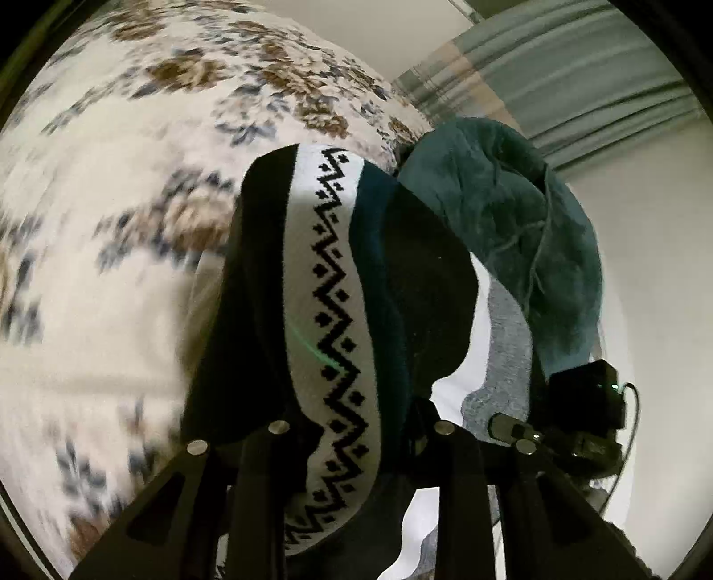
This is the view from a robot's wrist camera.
Operator: Looking at this photo, would you say the point at [200, 94] is nearer to the camera than the point at [144, 343]? Reply YES or NO.
Robot: NO.
Operator: Camera distance of the point at [510, 199]?
Robot: 58.8 centimeters.
Operator: What's the 3D distance the point at [200, 94] to the point at [492, 135]?
Robot: 70.2 centimeters.
Operator: How far apart, point to point, are the point at [203, 303] and the point at [144, 343]?
Robot: 8.6 centimeters.
Operator: What is the distance between the camera and the point at [492, 135]?
Robot: 58.3 centimeters.
Operator: closer one? the point at [203, 303] / the point at [160, 325]
Robot: The point at [160, 325].
Operator: From the camera, how far is the point at [518, 161]?
Robot: 62.3 centimeters.
Operator: Straight-line distance, the point at [510, 199] to the point at [160, 325]?
Robot: 75.2 centimeters.
